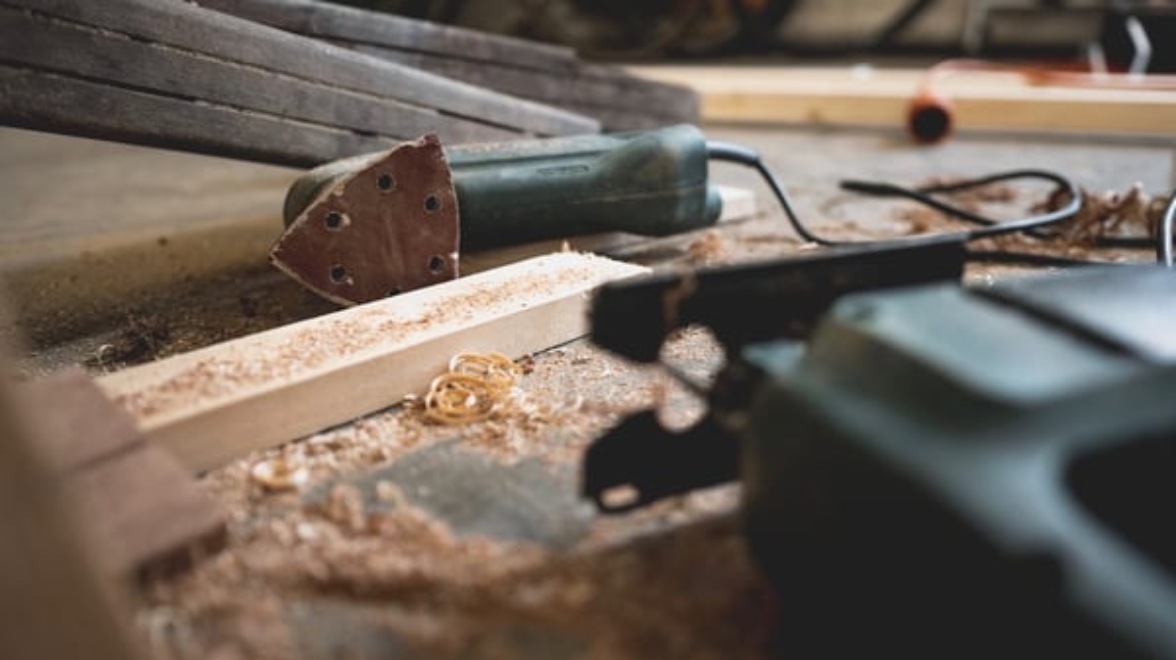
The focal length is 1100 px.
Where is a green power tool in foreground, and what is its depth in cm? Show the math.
Pixel: (483, 204)
Edges: (279, 239), (706, 165)
Size in the image = √((706 − 279)² + (239 − 165)²) = 433 px
True size ≈ 28.3 cm
Depth = focal length × true size ÷ size in the image = 1100 × 28.3 ÷ 433 = 71.9 cm
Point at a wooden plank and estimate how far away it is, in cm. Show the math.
Pixel: (353, 359)
Edges: (138, 422), (643, 269)
Size in the image = √((643 − 138)² + (422 − 269)²) = 528 px
True size ≈ 26.8 cm
Depth = focal length × true size ÷ size in the image = 1100 × 26.8 ÷ 528 = 55.8 cm
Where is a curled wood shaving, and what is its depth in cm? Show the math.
Pixel: (471, 388)
Edges: (426, 412), (518, 365)
Size in the image = √((518 − 426)² + (412 − 365)²) = 103 px
True size ≈ 5.4 cm
Depth = focal length × true size ÷ size in the image = 1100 × 5.4 ÷ 103 = 57.7 cm
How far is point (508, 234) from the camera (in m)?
0.749
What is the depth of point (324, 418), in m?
0.546
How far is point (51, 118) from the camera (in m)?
0.640
